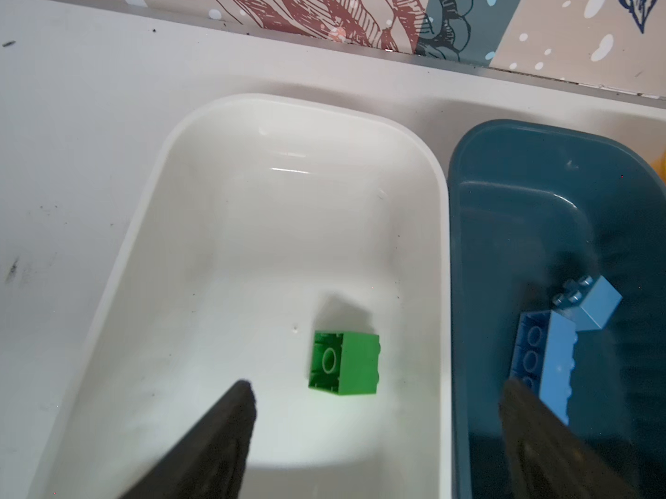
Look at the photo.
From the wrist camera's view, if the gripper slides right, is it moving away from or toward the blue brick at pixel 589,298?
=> toward
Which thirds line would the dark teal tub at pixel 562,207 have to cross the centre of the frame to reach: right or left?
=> left
